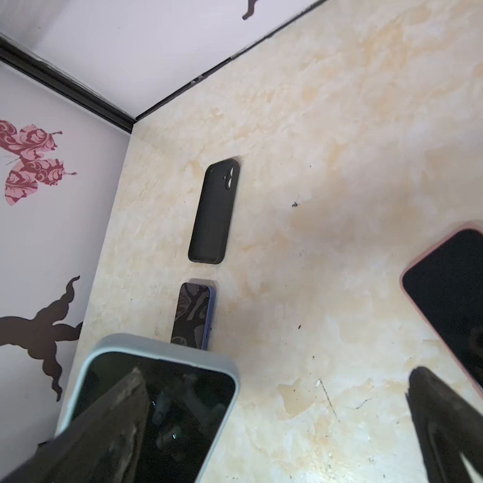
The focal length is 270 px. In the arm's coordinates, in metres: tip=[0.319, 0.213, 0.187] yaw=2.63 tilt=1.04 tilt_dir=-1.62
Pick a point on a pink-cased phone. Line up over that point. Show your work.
Pink-cased phone: pixel (471, 225)
Spot straight below the gripper: (400, 366)
Error right in the image ≈ 0.072 m
Error up in the image ≈ 0.098 m
Image right, in the arm's axes = (cos(yaw), sin(yaw)) = (cos(2.63), sin(2.63)) = (-0.872, 0.490)
Image up, in the arm's axes = (-sin(yaw), cos(yaw)) = (-0.490, -0.872)
Move = error right * image right + error up * image up = 0.072 * (-0.872, 0.490) + 0.098 * (-0.490, -0.872) = (-0.111, -0.050) m
New position = tip + move = (0.319, 0.213) + (-0.111, -0.050) = (0.208, 0.163) m
Length of the move = sqrt((-0.111)^2 + (-0.050)^2) = 0.122 m
Lined up before the move (within 0.02 m)? 0.122 >= 0.02, so no
